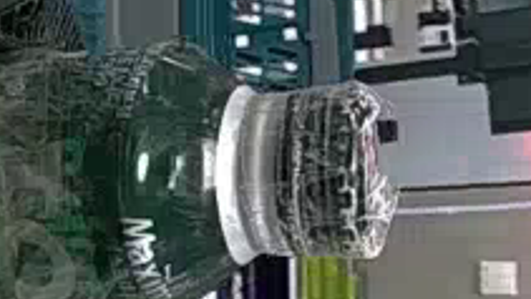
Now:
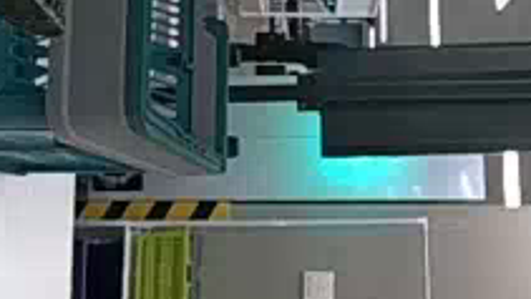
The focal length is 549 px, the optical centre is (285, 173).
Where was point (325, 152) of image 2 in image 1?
[496, 128]
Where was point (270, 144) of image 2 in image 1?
[435, 125]
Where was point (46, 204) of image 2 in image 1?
hidden
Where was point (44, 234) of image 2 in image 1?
hidden
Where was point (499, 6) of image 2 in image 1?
out of view
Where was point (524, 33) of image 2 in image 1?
out of view
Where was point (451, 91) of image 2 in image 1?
out of view
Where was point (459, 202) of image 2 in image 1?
out of view
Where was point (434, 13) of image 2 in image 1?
out of view
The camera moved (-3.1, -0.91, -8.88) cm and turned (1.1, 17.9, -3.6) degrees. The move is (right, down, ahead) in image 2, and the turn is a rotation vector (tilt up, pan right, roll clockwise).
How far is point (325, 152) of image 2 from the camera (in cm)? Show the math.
Match in image 1: (496, 128)
Lens distortion: small
With the camera's turn undone = (496, 128) rotated by (-1.1, -17.9, 3.6) degrees = (317, 149)
Shift in x = 317 - 325 = -8 px, too small to triangulate
Estimated depth ≈ 171.9 cm
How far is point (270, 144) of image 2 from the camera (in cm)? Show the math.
Match in image 1: (435, 125)
Lens distortion: small
With the camera's turn undone = (435, 125) rotated by (-1.1, -17.9, 3.6) degrees = (262, 141)
Shift in x = 262 - 270 = -8 px, too small to triangulate
Estimated depth ≈ 240.7 cm
